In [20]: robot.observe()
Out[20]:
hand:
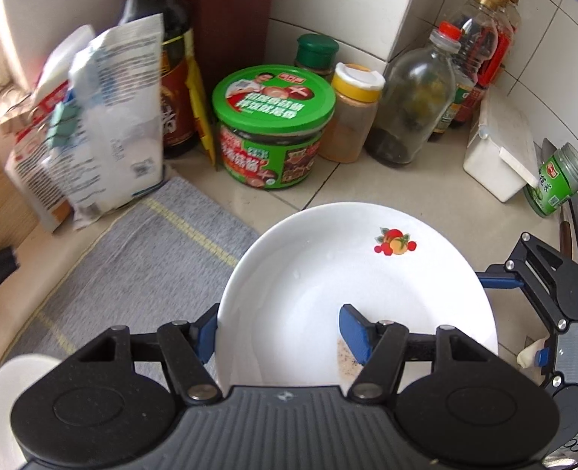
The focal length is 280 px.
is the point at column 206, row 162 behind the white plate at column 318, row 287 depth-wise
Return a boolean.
true
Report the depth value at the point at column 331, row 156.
28.9 centimetres
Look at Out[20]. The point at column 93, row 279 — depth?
19.3 centimetres
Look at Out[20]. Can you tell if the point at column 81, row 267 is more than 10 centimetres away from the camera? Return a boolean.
true
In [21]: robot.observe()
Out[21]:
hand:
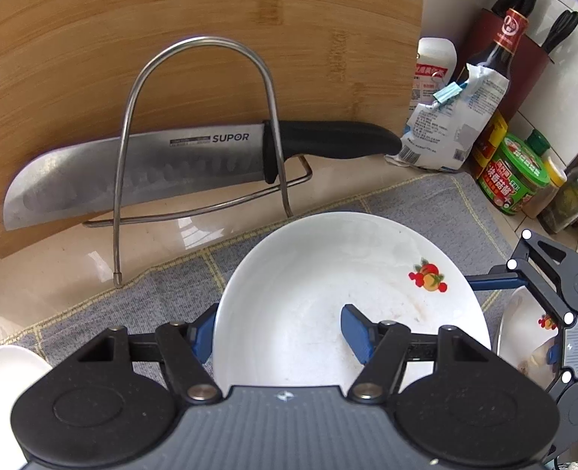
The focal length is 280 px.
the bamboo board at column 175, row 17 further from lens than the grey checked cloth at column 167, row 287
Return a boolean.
false
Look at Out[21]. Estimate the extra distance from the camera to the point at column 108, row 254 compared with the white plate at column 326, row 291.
2.8 centimetres
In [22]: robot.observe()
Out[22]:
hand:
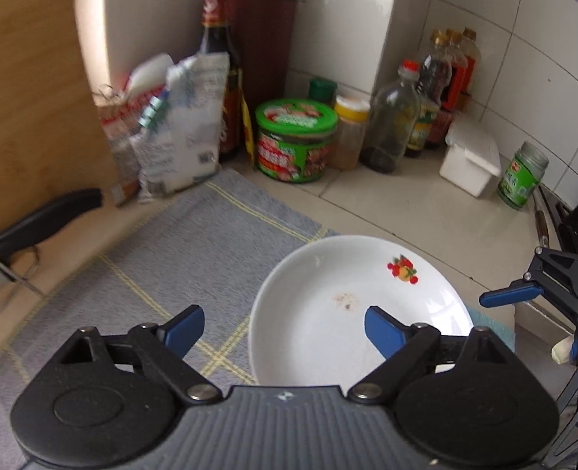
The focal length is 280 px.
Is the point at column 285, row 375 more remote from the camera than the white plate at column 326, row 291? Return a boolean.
false
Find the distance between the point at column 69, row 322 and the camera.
18.8 centimetres
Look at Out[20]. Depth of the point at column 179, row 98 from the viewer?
21.1 centimetres
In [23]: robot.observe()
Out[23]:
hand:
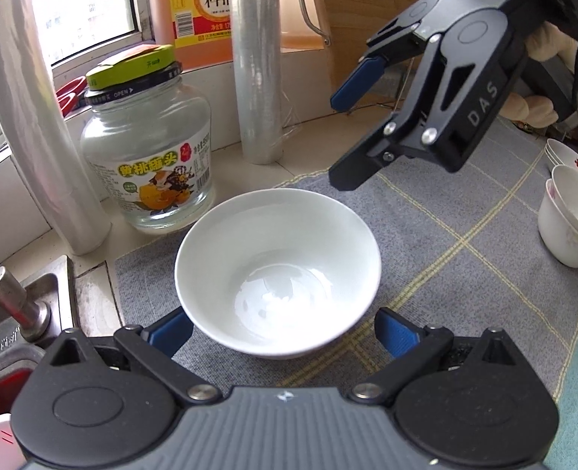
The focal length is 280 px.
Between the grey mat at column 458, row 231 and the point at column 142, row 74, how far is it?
29.1 centimetres
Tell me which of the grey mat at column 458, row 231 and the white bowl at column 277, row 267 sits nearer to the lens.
the white bowl
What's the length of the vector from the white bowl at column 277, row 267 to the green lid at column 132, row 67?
17.4 centimetres
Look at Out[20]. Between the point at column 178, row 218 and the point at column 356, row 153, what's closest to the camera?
the point at column 178, row 218
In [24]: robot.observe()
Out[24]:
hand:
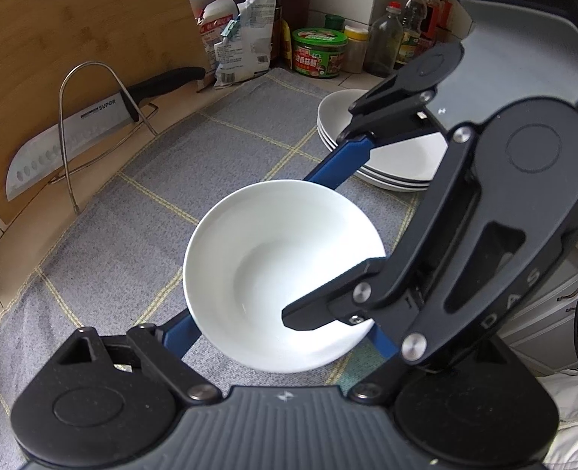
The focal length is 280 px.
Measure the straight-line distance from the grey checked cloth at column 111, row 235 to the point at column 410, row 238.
28.2 centimetres
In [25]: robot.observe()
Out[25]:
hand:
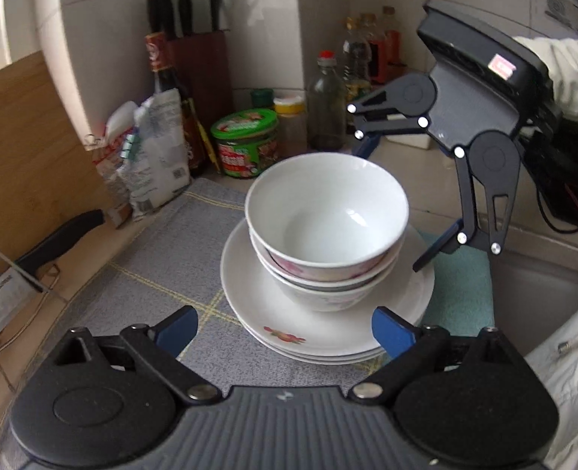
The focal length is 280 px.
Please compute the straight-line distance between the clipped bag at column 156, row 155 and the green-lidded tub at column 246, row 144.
13.1 centimetres
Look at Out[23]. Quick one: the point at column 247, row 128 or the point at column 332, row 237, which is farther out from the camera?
the point at column 247, row 128
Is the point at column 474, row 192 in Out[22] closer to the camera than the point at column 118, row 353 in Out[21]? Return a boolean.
false
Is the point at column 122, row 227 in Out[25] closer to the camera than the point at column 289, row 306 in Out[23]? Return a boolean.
false
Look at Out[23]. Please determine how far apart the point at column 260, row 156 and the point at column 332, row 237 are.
16.5 centimetres
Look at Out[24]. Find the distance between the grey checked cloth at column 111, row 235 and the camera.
25.2 centimetres
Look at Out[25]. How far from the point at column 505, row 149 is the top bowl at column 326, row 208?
15.3 centimetres
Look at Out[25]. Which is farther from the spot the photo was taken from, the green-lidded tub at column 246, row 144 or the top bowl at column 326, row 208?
the green-lidded tub
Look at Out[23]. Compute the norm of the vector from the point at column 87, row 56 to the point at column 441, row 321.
48.4 centimetres
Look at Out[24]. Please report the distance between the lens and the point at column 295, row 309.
11.1 centimetres
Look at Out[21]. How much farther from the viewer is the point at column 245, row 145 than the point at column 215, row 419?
11.2 centimetres
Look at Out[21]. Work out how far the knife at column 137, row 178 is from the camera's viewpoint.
14.1 centimetres
